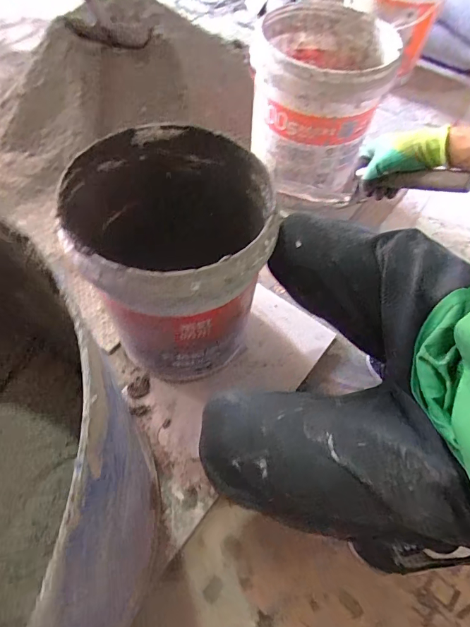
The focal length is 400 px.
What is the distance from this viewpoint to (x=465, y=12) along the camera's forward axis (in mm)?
1167

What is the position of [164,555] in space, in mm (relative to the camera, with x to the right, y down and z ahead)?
(-110, 378, 633)

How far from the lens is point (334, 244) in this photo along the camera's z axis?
1.861 ft

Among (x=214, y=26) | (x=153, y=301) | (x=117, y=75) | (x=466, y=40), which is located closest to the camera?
(x=153, y=301)

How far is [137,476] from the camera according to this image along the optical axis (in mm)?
683

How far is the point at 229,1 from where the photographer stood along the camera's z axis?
56.37 inches

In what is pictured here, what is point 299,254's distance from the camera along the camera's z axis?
576 mm

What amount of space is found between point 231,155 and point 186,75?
24.18 inches

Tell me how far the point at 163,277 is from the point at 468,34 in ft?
4.352

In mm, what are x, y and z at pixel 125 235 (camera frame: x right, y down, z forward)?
(-194, -138, 715)

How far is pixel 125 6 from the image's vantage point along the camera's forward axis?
0.990 meters

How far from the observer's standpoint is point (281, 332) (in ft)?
2.790

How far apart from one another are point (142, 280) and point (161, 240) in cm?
28.7

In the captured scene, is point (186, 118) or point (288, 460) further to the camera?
point (186, 118)

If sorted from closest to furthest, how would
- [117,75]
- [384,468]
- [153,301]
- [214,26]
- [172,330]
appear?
[384,468] → [153,301] → [172,330] → [117,75] → [214,26]

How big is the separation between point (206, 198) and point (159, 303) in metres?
0.281

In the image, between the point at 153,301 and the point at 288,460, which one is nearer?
the point at 288,460

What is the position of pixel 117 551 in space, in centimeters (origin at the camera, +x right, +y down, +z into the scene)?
(-17.9, 36.3, 61.8)

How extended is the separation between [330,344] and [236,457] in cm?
44.1

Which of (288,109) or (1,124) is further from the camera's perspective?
(1,124)

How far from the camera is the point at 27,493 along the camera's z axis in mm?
509

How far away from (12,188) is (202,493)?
2.816 ft

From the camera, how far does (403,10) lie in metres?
1.039
